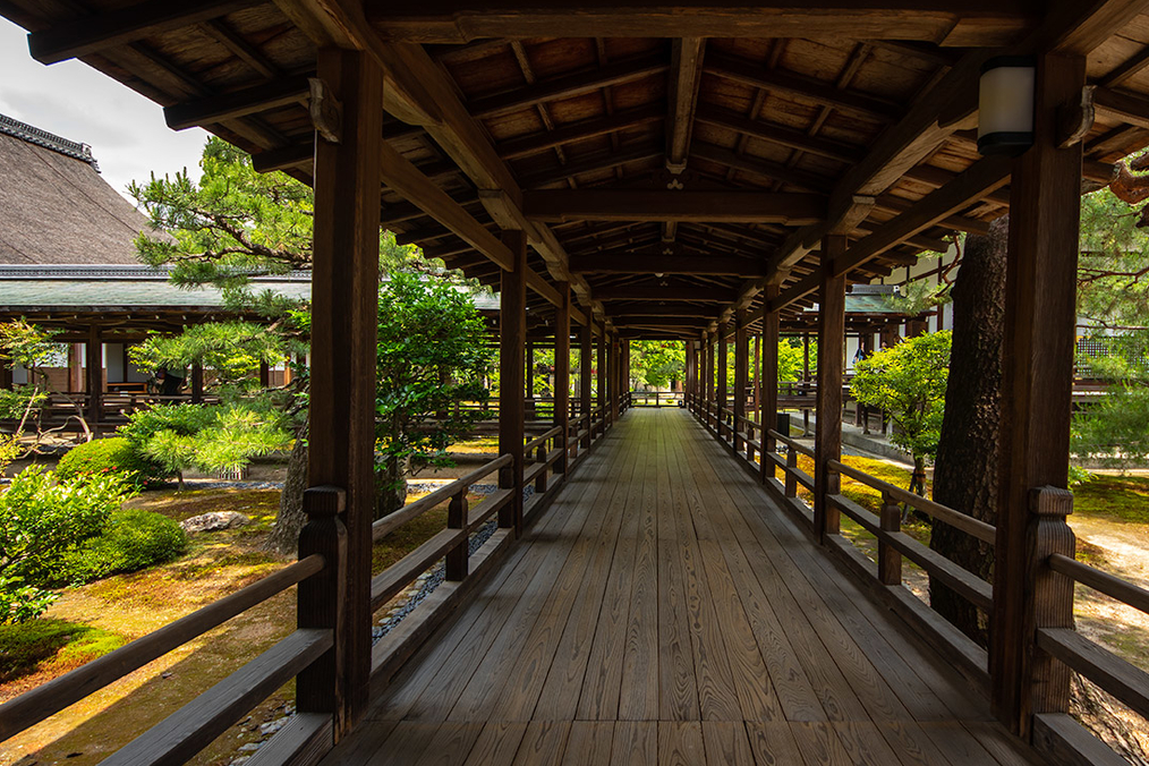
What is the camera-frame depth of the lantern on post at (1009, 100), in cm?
240.6
